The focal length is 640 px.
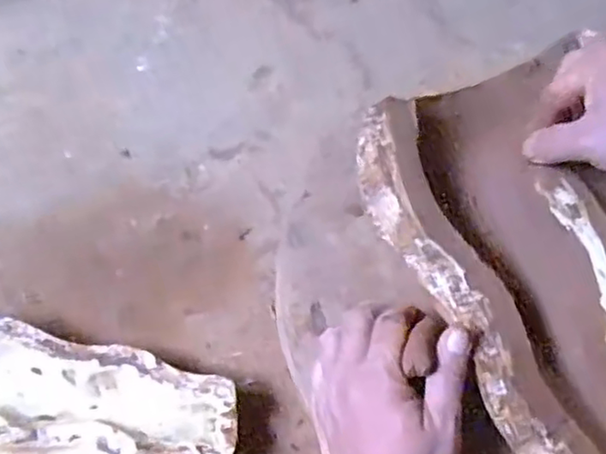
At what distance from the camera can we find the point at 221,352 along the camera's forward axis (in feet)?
2.392

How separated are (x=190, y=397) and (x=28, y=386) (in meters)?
0.180

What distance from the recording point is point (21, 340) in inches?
26.13

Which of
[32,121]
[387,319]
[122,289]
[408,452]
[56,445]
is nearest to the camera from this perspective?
[408,452]

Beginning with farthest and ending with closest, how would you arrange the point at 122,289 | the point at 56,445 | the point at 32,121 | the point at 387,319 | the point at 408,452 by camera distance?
1. the point at 32,121
2. the point at 122,289
3. the point at 56,445
4. the point at 387,319
5. the point at 408,452

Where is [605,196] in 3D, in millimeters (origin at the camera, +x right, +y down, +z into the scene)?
(214, -20, 465)

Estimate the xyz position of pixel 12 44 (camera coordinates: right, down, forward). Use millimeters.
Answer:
(-401, -250, 882)

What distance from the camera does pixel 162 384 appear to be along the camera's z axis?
67.0 cm

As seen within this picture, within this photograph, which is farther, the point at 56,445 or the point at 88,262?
the point at 88,262

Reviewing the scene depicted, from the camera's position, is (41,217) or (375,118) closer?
(375,118)

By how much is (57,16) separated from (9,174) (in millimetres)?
240

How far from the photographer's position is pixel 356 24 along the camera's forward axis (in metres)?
0.903

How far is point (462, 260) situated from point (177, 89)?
534 mm

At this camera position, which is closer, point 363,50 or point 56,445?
point 56,445

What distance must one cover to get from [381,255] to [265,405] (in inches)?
11.63

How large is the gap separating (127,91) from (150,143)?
81mm

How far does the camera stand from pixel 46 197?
31.83 inches

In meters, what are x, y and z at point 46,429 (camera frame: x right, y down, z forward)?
(-0.272, 0.215, 0.648)

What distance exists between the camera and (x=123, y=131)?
32.49 inches

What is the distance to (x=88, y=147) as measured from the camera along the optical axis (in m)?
0.823

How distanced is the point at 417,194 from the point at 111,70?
0.567m

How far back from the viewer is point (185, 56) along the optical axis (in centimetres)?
86.8

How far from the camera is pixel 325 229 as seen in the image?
0.499 m
